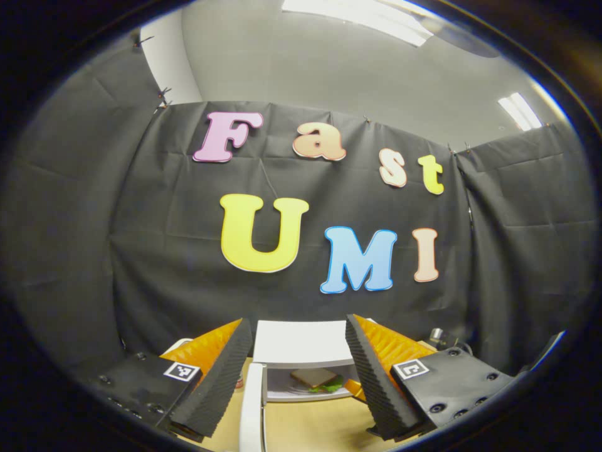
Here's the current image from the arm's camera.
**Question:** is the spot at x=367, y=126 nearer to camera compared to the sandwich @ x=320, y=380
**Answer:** No

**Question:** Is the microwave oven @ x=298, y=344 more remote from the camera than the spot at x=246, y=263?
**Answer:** No

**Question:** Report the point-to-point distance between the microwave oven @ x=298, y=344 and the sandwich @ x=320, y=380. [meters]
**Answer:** 0.206 m

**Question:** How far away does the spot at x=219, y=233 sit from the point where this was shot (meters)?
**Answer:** 0.722 m

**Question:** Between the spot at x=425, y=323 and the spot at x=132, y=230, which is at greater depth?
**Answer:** The spot at x=425, y=323

